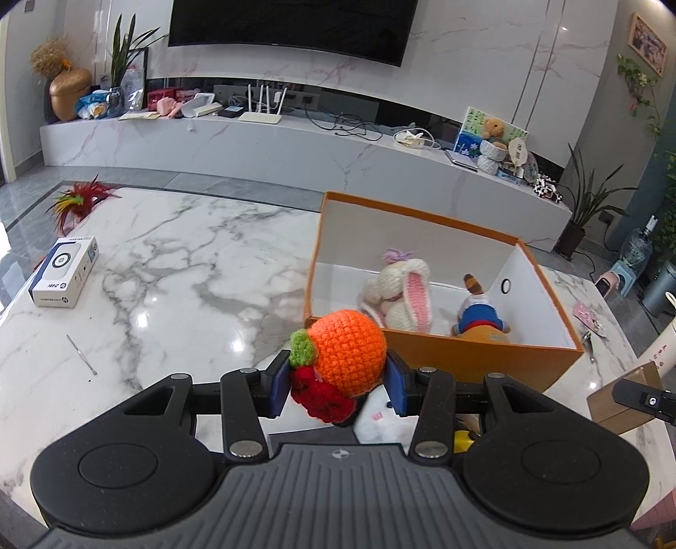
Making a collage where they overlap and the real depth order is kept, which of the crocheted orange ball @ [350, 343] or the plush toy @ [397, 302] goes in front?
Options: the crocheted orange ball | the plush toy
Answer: the crocheted orange ball
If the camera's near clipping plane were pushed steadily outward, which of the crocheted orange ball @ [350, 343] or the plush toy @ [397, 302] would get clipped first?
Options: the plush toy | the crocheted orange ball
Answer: the crocheted orange ball
